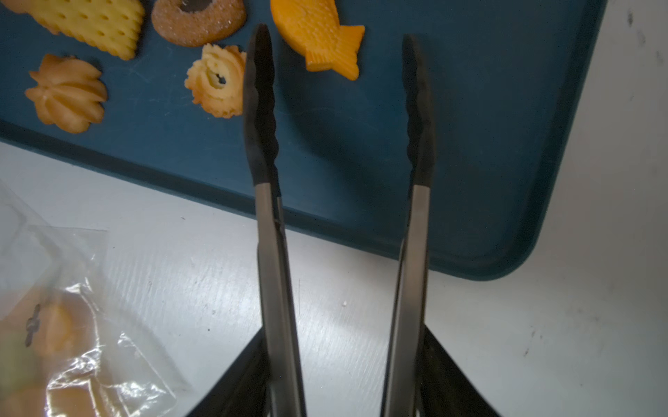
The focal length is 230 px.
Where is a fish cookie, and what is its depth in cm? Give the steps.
Pixel: (317, 35)
Endpoints: (279, 31), (360, 42)
Size in pixels = √((360 - 279)² + (42 - 31)²) = 82 px
Physical size ≈ 4.9 cm
Depth = focal length × physical size / size in pixels = 230 × 4.9 / 82 = 13.7 cm
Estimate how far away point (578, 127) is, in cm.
16.1
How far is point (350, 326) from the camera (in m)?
0.160
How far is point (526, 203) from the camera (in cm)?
15.6
